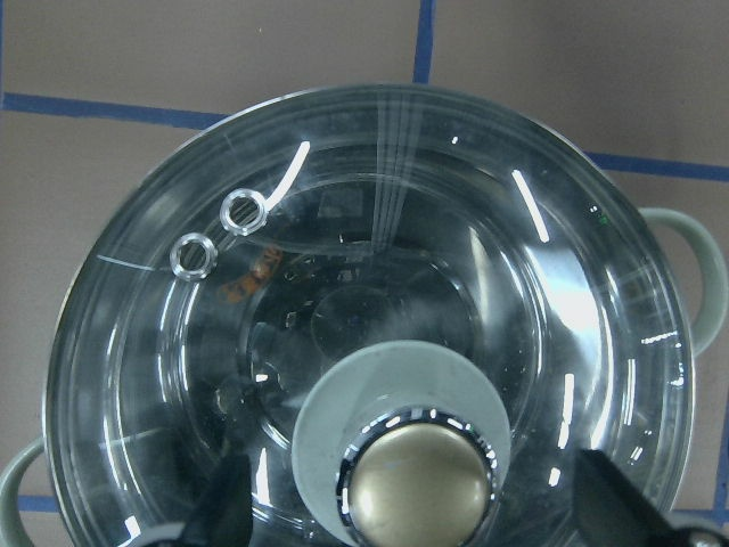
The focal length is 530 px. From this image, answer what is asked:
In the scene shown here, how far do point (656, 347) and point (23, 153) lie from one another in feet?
1.121

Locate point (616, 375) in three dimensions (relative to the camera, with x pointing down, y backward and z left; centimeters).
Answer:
(4.3, -22.0, -10.3)

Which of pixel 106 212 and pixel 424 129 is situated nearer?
pixel 424 129

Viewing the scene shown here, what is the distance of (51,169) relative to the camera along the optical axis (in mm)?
305

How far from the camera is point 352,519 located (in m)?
0.142

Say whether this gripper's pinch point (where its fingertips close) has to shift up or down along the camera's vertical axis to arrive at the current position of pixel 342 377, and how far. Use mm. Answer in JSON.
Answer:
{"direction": "up", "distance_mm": 26}

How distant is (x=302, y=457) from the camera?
164mm

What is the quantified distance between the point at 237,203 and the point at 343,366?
0.083 meters

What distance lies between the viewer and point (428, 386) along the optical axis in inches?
6.34

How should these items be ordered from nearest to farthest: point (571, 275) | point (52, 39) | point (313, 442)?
point (313, 442), point (571, 275), point (52, 39)

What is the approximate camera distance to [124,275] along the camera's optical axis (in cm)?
19.4

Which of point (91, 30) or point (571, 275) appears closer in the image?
point (571, 275)

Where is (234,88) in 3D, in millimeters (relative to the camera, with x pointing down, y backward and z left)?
(-108, -309, 80)

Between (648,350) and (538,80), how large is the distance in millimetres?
190

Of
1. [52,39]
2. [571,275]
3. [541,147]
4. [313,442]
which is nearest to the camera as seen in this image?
[313,442]

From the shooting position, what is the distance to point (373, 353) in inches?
6.52

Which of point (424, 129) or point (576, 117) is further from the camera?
point (576, 117)

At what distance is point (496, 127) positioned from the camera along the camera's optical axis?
19.8 centimetres

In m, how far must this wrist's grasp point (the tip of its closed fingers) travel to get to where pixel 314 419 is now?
0.032

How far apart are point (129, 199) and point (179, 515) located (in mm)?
132

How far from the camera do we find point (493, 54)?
0.322 meters

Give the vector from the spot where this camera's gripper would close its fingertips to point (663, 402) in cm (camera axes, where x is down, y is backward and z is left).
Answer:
(-0.7, -4.7, -10.4)

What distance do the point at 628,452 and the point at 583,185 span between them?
111 mm

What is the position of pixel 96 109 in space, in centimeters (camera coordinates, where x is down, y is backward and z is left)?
(-9.4, -30.3, 15.8)

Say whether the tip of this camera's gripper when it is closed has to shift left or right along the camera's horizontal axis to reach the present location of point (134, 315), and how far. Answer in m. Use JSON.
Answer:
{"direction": "left", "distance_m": 0.102}

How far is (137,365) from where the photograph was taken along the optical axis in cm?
20.8
